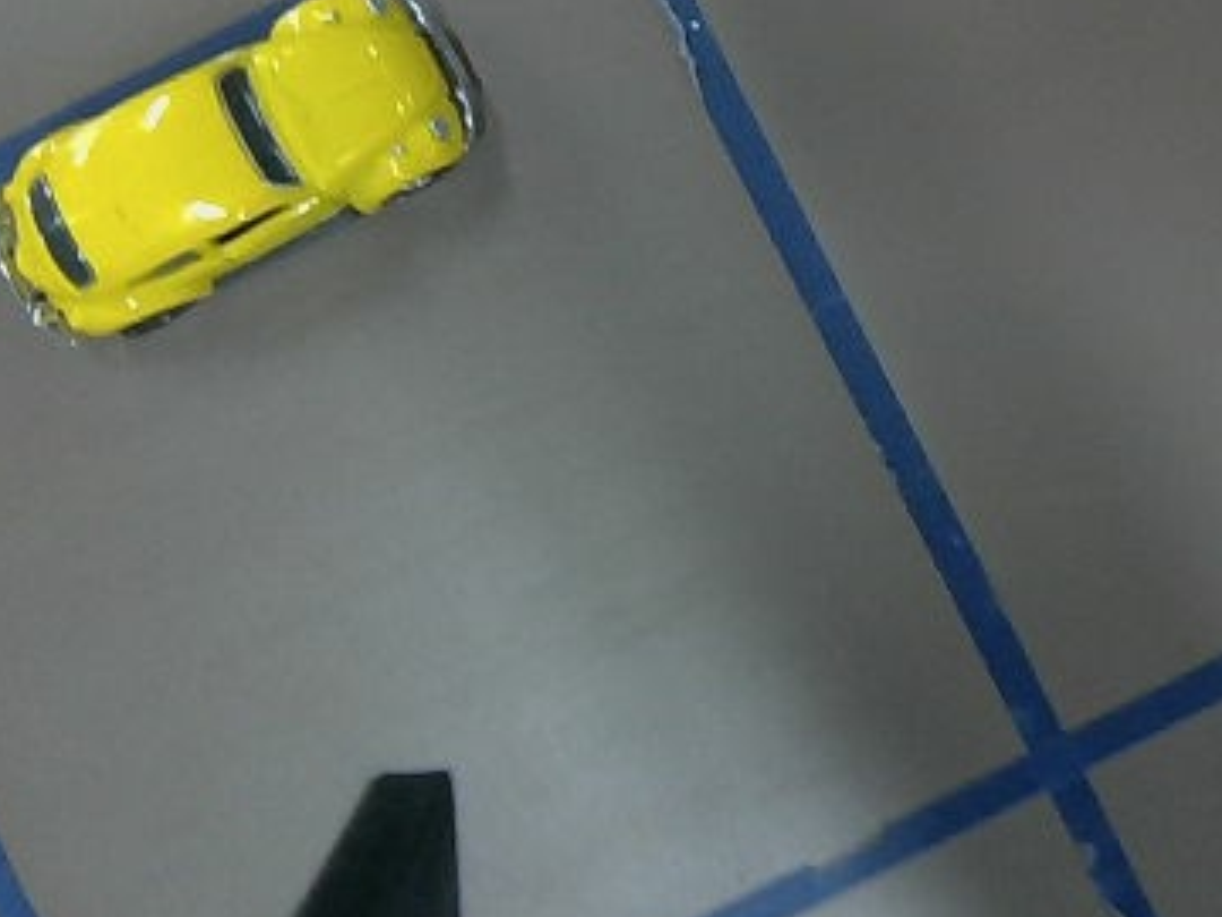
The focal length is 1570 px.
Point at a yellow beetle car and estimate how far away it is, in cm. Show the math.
Position in the image: (120, 222)
Edges: (9, 278), (458, 44)
Size in the image = sqrt((458 - 9)^2 + (278 - 44)^2) = 506 px
True size ≈ 11.7 cm
Depth = focal length * true size / size in the image = 1570 * 11.7 / 506 = 36.3 cm
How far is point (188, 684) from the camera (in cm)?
38.2
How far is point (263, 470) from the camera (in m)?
0.382
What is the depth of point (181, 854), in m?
0.382
